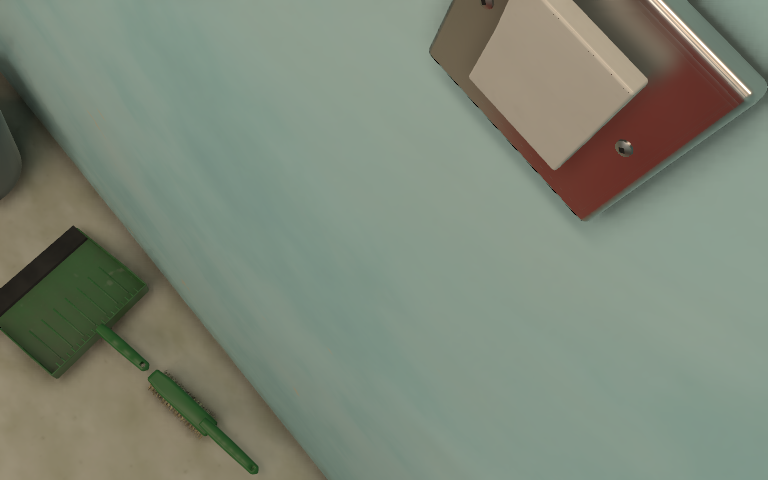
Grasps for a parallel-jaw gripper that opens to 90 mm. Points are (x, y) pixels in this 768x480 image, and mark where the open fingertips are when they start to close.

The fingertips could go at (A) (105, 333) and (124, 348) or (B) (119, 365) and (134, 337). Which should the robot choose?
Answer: B

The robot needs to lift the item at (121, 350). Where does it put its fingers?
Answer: [[111, 353], [118, 329]]

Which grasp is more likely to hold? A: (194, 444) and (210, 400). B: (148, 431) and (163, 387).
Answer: A

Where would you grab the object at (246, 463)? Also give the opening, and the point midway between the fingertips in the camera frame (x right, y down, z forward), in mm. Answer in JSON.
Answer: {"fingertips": [[193, 434], [214, 412]], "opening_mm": 57, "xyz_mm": [-354, 362, 1324]}

